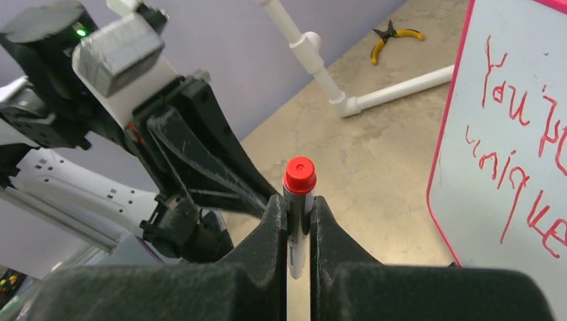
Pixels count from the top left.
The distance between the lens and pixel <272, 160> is 72.8 cm.
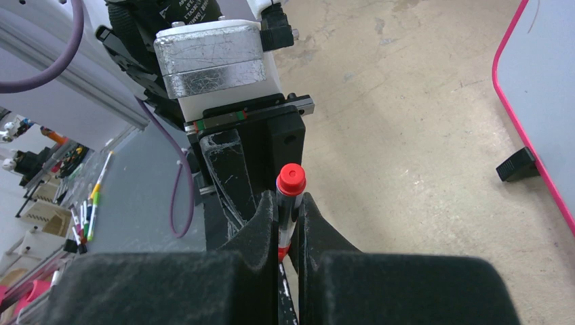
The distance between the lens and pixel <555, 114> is 20.2 cm.
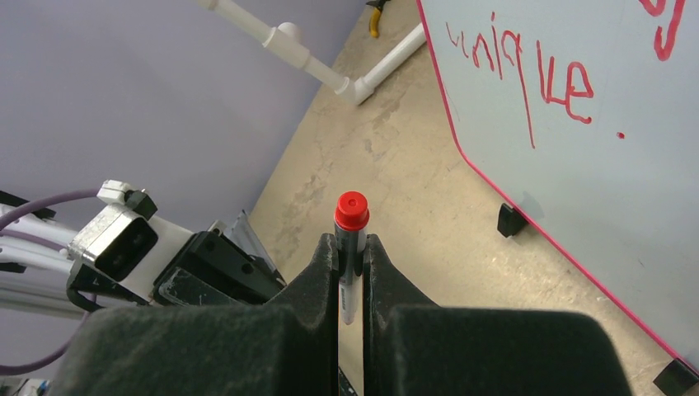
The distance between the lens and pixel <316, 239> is 57.4 cm.
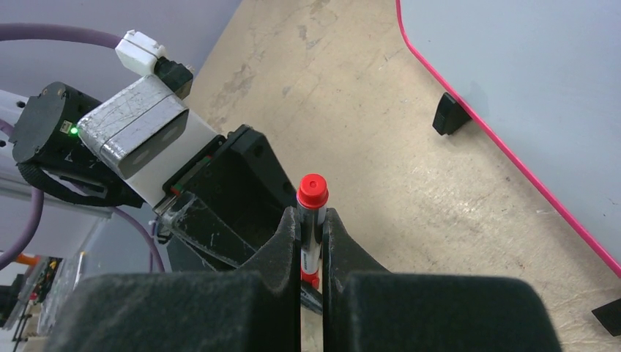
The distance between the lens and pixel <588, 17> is 11.3 cm.
